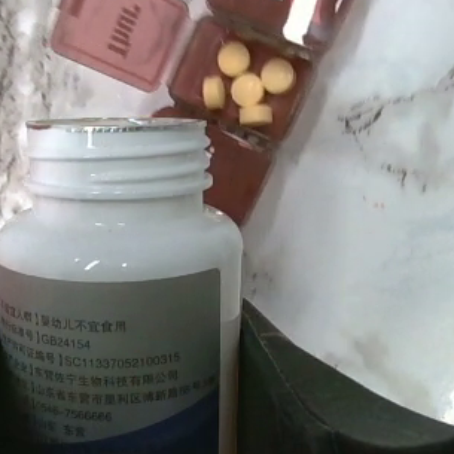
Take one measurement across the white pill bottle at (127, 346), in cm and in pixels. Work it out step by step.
Real span ~ 4.4 cm
Edge pixels: (3, 346), (237, 346)
Apparent span = 237 - 3 = 234 px
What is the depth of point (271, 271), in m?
0.192
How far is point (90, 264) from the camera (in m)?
0.097
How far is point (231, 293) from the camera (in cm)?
10.9
